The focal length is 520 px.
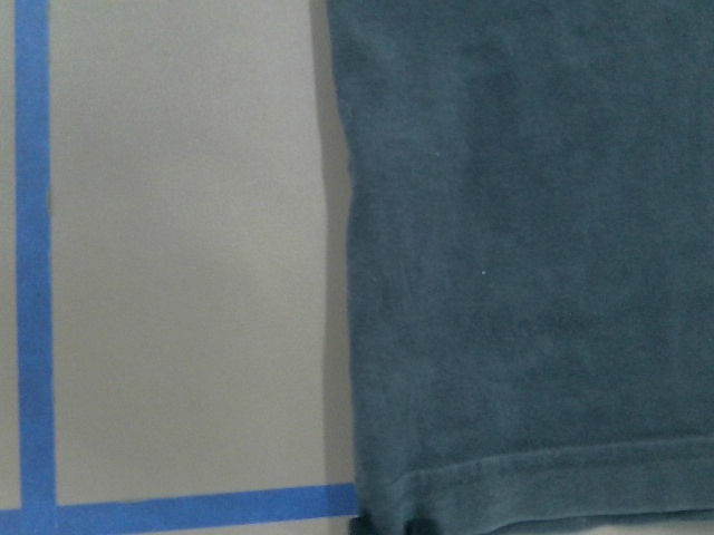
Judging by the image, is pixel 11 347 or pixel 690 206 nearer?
pixel 11 347

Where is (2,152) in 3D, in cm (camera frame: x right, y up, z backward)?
(-10.8, 3.6, -15.7)

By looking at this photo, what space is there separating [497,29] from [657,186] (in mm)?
76

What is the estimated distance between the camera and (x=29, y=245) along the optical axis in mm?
156

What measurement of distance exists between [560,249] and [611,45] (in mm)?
73

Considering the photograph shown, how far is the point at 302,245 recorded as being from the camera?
0.164 metres

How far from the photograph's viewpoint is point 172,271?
160 millimetres

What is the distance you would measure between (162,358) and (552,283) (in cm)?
12.7

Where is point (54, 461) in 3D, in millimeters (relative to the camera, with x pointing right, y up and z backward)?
(-90, -57, -154)

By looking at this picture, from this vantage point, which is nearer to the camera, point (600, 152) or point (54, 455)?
point (54, 455)

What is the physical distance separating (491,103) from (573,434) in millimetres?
112

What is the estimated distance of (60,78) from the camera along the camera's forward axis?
0.523 feet

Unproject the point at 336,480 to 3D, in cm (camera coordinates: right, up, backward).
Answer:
(-0.7, -6.5, -16.1)

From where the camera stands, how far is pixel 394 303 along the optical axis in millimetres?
165

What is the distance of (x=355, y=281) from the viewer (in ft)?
0.537

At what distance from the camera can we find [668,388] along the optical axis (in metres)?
0.174

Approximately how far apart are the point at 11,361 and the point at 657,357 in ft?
0.672

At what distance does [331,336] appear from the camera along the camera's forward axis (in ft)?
0.535

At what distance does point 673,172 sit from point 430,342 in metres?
0.103

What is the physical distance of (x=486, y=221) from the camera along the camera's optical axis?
171 millimetres
